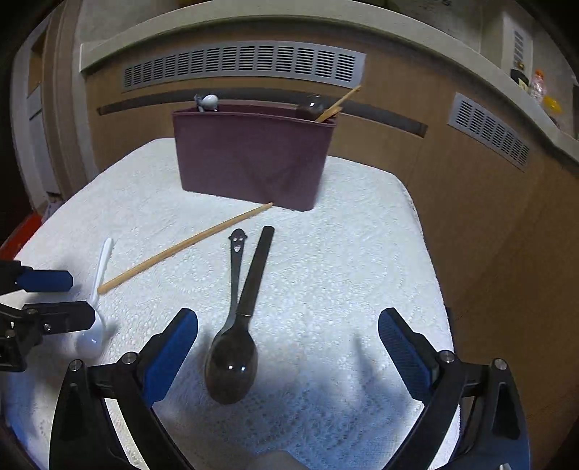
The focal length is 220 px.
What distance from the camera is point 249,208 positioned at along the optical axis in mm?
248

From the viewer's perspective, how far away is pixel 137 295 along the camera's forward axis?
0.479ft

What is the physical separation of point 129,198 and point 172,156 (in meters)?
0.15

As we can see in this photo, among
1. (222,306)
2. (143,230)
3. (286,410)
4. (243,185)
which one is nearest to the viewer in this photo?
(286,410)

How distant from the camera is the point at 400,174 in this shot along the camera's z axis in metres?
0.41

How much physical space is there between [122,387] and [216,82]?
1.608ft

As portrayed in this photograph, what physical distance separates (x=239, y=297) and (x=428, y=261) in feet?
0.67

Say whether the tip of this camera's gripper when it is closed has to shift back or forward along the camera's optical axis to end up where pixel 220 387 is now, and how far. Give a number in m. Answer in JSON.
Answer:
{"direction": "back", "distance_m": 0.020}

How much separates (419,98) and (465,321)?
702mm

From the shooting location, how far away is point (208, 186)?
251 mm

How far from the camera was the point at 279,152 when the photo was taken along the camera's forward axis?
8.23 inches

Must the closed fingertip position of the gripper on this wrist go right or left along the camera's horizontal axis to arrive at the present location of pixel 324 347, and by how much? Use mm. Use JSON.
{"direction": "right", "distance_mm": 24}

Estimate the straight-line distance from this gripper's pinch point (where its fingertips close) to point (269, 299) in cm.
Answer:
3.8

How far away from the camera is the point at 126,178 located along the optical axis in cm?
27.9

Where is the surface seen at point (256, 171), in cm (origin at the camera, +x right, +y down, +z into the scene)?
(-3.4, -7.9, 22.8)

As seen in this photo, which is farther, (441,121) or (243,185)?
(441,121)

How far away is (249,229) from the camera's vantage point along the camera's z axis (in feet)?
0.72

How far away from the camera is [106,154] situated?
491mm

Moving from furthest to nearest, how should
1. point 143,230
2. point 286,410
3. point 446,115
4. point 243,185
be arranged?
point 446,115 → point 243,185 → point 143,230 → point 286,410

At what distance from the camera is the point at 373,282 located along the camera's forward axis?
18.7 cm

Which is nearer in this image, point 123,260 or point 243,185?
point 123,260

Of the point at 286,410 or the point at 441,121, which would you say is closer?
the point at 286,410

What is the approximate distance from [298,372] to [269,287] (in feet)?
0.23

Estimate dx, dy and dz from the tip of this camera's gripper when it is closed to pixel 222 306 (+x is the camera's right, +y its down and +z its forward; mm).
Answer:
(-49, 8, 25)

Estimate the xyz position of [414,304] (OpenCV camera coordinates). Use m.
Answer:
(0.113, 0.053, 0.172)

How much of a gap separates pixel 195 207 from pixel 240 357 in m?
0.18

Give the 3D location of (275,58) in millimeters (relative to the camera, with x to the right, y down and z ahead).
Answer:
(-24, -346, 302)
